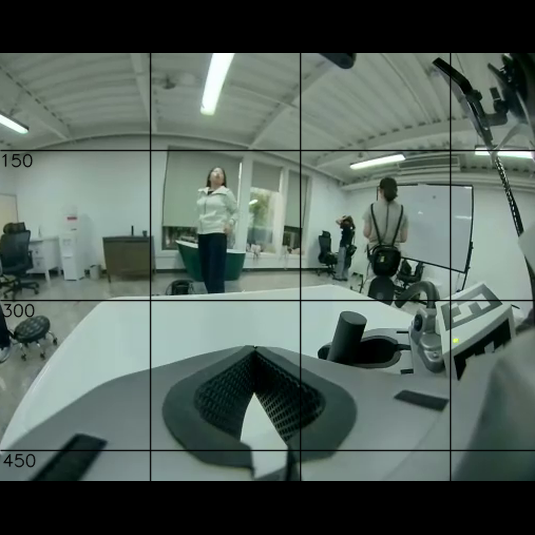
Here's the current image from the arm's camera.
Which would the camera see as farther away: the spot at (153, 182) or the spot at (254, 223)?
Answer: the spot at (254, 223)
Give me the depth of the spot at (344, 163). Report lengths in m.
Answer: 3.42m
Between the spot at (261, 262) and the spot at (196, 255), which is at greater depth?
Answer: the spot at (261, 262)
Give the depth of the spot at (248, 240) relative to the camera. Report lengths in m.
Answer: 3.61m
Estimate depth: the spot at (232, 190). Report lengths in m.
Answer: 3.19m
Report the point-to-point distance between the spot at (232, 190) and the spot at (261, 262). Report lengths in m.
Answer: 1.74m
